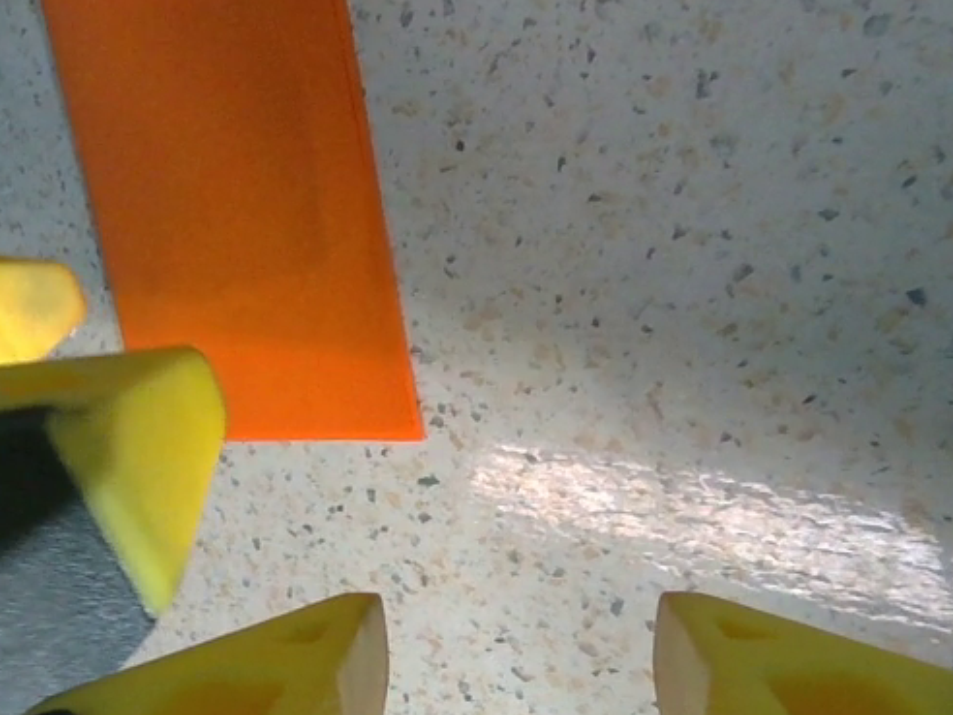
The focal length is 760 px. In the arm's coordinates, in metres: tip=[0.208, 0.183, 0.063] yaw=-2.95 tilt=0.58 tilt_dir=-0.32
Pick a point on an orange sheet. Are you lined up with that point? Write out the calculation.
Orange sheet: pixel (192, 0)
Spot straight below the gripper: (666, 487)
Gap right in the picture ≈ -0.115 m
Gap up in the picture ≈ 0.099 m
Picture right, in the arm's axes = (cos(yaw), sin(yaw)) = (cos(-2.95), sin(-2.95)) = (-0.982, -0.190)
Picture up, in the arm's axes = (-sin(yaw), cos(yaw)) = (0.190, -0.982)
Move = gap right * picture right + gap up * picture up = -0.115 * (-0.982, -0.190) + 0.099 * (0.190, -0.982) = (0.132, -0.075) m
New position = tip + move = (0.208, 0.183) + (0.132, -0.075) = (0.340, 0.108) m
Length of the move = sqrt(0.132^2 + (-0.075)^2) = 0.152 m
Lined up (within 0.02 m)? 0.152 >= 0.02, so no
